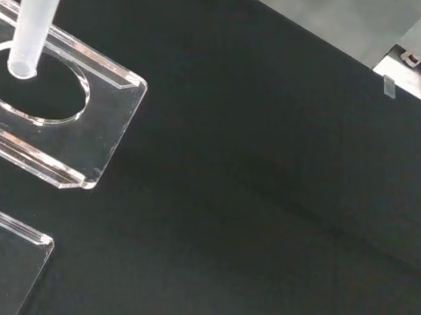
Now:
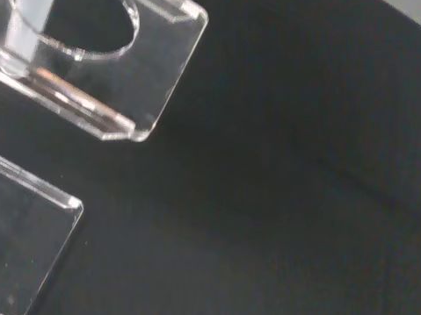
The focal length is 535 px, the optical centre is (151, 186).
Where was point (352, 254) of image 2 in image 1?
[302, 280]
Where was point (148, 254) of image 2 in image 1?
[114, 285]
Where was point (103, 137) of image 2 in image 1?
[59, 186]
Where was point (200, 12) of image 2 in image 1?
[141, 81]
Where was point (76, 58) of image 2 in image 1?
[38, 124]
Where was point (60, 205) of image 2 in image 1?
[33, 242]
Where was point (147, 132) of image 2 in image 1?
[94, 182]
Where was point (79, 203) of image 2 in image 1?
[50, 239]
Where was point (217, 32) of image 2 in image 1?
[177, 82]
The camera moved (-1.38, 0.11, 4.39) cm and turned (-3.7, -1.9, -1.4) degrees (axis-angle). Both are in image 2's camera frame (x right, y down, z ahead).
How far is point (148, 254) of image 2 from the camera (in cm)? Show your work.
Same point in image 1: (114, 285)
Lens distortion: small
Without the rotation = (114, 285) rotated by (3.7, 1.9, 1.4) degrees = (130, 249)
Disparity in x = 130 - 148 = -18 px
Pixels from centre = 130 - 151 = -21 px
Depth = (focal length × move right - pixels from centre × move ahead) / disparity = (535 × (-1.38) - (-21) × 4.39) / (-18) = (-738.3 - (-92.19)) / (-18) = -646.11 / (-18) = 35.9 cm
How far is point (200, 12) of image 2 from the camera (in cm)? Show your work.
Same point in image 1: (141, 81)
Lens distortion: small
Without the rotation = (141, 81) rotated by (3.7, 1.9, 1.4) degrees = (162, 45)
Disparity in x = 162 - 200 = -38 px
Pixels from centre = 162 - 151 = 11 px
Depth = (focal length × move right - pixels from centre × move ahead) / disparity = (535 × (-1.38) - 11 × 4.39) / (-38) = (-738.3 - 48.29) / (-38) = -786.59 / (-38) = 20.7 cm
